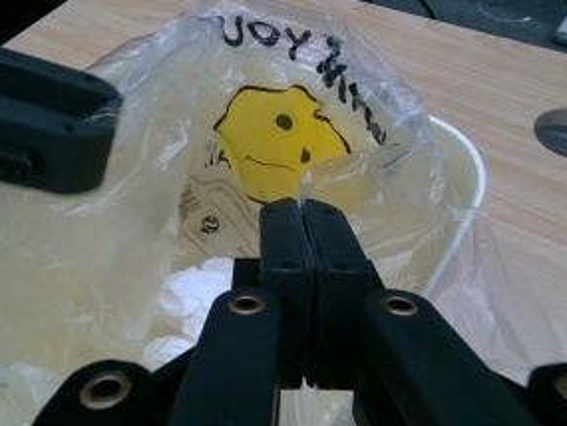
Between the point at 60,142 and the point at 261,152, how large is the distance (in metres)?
0.108

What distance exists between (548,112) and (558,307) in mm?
159

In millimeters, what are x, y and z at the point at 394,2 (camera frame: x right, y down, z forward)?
(383, -727, 1499)

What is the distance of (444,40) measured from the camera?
39.1cm

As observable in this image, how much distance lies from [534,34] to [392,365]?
5.189 ft

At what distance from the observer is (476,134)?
32.8cm

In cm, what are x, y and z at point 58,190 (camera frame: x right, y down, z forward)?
(-5.4, -0.5, 10.1)

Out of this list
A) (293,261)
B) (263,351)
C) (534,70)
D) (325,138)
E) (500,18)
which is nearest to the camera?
(263,351)

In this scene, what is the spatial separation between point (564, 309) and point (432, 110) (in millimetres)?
169

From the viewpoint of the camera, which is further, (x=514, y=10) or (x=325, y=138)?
(x=514, y=10)

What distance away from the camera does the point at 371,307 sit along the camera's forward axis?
7.2 cm

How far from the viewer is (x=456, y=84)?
1.176 ft

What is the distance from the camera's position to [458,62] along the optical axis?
14.69 inches

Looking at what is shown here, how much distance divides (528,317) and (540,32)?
1401 mm

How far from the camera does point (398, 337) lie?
65 millimetres

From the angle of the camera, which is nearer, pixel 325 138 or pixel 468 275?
pixel 325 138

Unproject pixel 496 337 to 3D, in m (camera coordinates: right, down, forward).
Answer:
(0.117, 0.069, 0.246)

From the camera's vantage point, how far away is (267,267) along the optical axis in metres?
0.080

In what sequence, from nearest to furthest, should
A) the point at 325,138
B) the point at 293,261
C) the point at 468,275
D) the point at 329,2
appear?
the point at 293,261 < the point at 325,138 < the point at 468,275 < the point at 329,2

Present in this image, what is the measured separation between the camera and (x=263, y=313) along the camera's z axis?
0.069m

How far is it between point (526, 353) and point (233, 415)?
24.0 centimetres

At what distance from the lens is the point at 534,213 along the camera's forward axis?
28.6 cm

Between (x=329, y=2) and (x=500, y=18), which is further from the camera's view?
(x=500, y=18)
